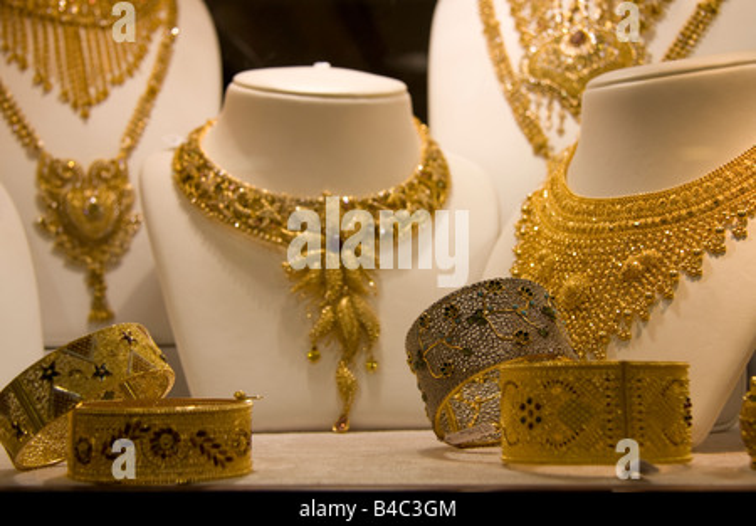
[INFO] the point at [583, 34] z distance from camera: 37.5 inches
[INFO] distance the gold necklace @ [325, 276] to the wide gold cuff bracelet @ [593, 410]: 9.6 inches
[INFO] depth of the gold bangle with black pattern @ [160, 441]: 25.9 inches
